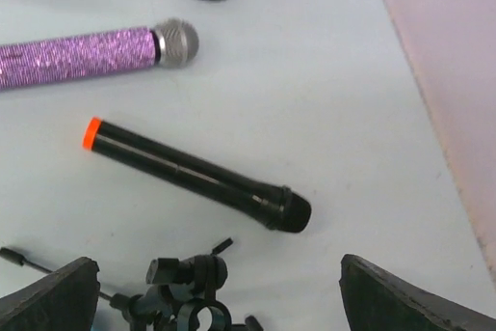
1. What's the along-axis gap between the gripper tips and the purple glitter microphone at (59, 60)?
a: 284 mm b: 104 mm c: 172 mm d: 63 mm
a
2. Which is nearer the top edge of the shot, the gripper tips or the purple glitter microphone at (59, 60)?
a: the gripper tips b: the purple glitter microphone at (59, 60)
b
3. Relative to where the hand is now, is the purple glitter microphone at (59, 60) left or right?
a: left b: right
a
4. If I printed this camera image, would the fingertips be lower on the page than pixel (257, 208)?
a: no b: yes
b
